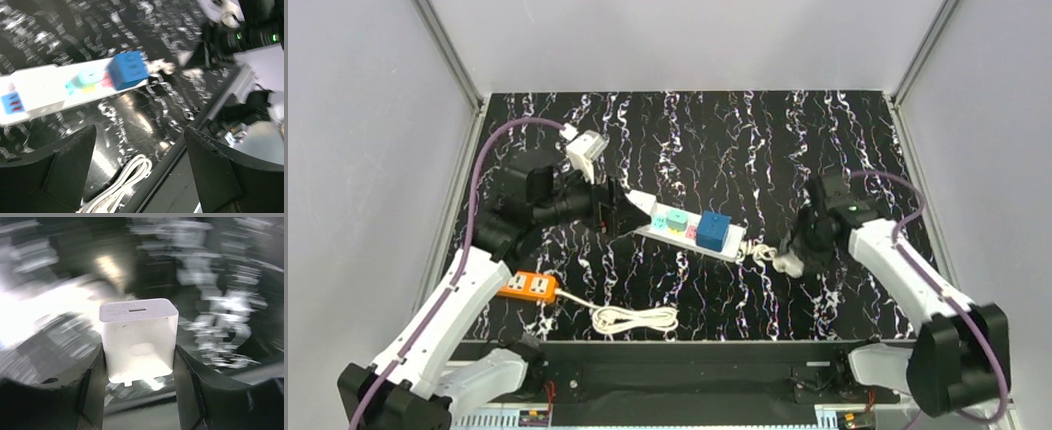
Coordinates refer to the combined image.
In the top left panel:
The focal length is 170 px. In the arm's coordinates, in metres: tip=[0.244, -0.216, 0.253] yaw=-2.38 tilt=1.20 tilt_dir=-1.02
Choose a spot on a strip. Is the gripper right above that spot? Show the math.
Strip: pixel (40, 89)
Spot straight below the gripper: (85, 145)
Offset right in the image ≈ -0.090 m
Offset up in the image ≈ 0.074 m
Image right, in the arm's axes = (cos(yaw), sin(yaw)) = (cos(-2.38), sin(-2.38)) = (-0.724, -0.690)
Image up, in the arm's axes = (-sin(yaw), cos(yaw)) = (0.690, -0.724)
Move = offset right × image right + offset up × image up = -0.090 × (-0.724, -0.690) + 0.074 × (0.690, -0.724) = (0.116, 0.009) m
Goal = tip + move = (0.244, -0.216) + (0.116, 0.009) = (0.360, -0.207) m
Length of the move = √(0.116² + 0.009²) = 0.116 m
Lined up (within 0.02 m)? 0.116 ≥ 0.02, so no
